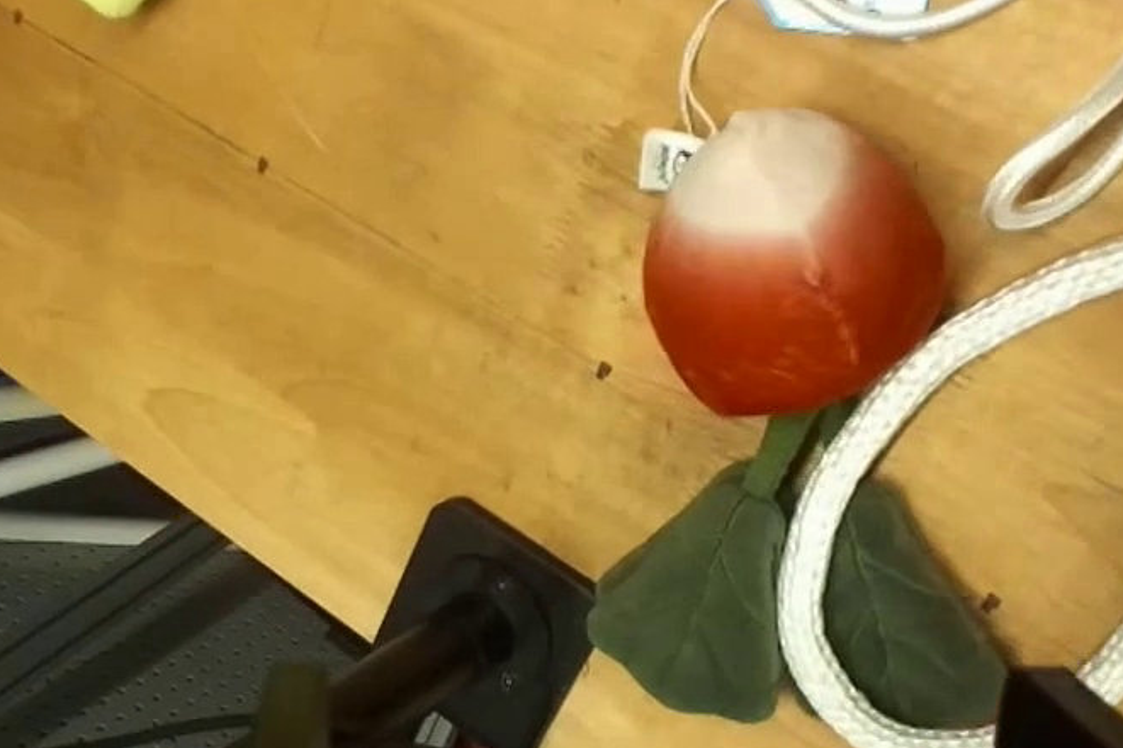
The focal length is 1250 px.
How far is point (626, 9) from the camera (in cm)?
37.9
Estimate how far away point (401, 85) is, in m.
0.426
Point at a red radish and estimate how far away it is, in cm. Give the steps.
Position in the image: (799, 250)
Edges: (679, 374), (892, 161)
Apparent size = sqrt((892 - 679)^2 + (374 - 161)^2) = 301 px
Actual size: about 7.3 cm
Distance = focal length * actual size / apparent size = 1250 * 7.3 / 301 = 30.3 cm
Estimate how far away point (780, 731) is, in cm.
42.0
